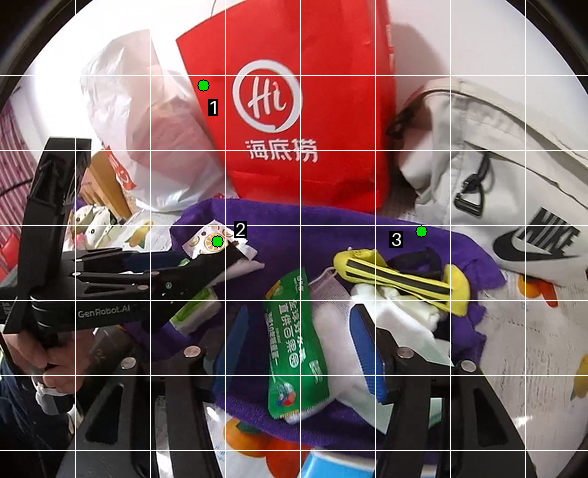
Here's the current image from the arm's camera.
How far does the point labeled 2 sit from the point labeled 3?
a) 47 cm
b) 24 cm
b)
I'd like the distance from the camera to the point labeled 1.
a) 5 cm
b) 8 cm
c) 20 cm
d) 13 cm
c)
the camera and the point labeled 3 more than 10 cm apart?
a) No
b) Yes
b)
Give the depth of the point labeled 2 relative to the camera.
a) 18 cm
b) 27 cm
b)
